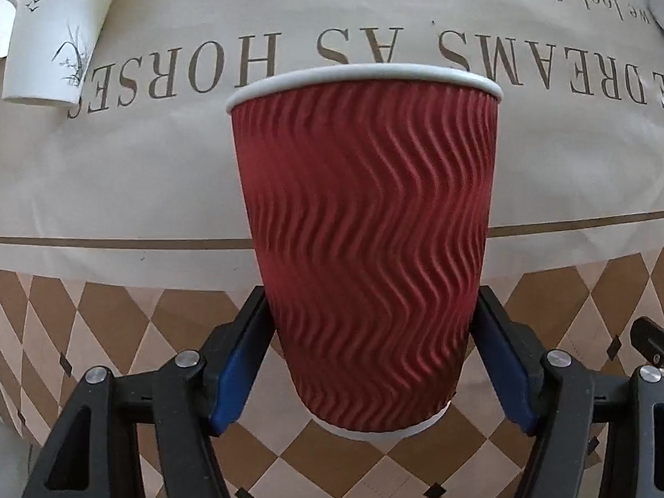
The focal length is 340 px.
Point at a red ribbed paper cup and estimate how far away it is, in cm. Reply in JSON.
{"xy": [366, 168], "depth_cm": 7.3}
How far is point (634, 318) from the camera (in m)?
0.17
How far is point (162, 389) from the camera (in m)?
0.06
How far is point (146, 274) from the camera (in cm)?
14.6
